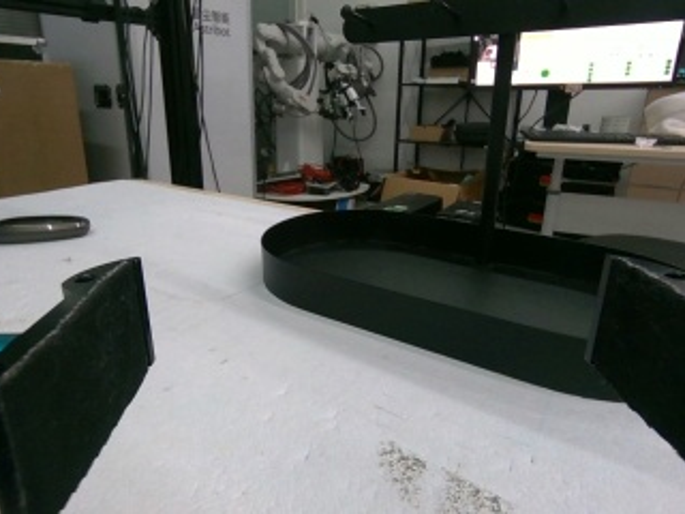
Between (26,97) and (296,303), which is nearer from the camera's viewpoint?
(296,303)

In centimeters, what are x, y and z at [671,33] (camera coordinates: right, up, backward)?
(98.1, 66.9, -143.3)

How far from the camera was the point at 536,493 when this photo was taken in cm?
16.7

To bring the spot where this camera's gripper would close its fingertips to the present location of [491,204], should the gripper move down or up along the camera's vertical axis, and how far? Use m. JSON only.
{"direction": "up", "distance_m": 0.046}

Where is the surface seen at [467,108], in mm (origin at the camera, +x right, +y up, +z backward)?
(878, 1048, -3316)

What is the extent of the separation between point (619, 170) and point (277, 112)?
2190 mm

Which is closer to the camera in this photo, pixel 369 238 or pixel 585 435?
pixel 585 435

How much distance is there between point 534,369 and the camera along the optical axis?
0.228 meters

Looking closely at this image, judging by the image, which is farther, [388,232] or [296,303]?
[388,232]

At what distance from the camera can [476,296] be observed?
0.326 m

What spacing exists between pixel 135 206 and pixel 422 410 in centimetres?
47.6

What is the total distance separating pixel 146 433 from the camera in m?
0.188

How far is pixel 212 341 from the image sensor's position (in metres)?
0.260

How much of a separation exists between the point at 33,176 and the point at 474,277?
6.912 feet

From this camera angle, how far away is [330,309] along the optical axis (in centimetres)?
28.8

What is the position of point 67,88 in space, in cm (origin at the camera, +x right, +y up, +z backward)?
(-118.6, 72.6, -193.5)

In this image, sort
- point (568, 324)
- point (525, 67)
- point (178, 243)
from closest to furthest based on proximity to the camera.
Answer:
point (568, 324) < point (178, 243) < point (525, 67)

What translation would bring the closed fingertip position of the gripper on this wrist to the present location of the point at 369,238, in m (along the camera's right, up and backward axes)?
(0.021, 0.023, -0.313)

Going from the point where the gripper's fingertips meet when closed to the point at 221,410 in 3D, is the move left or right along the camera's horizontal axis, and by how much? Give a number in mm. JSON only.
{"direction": "left", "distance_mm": 57}

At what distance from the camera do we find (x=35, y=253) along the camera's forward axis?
39.4cm

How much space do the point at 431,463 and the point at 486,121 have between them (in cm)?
339.3

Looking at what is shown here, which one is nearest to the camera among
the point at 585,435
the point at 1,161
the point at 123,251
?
the point at 585,435

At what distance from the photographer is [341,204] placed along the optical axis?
3265 millimetres

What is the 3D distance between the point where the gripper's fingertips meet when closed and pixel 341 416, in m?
0.110

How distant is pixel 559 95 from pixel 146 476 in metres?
1.854

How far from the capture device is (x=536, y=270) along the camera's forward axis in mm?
361

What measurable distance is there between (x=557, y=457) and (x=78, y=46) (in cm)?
275.6
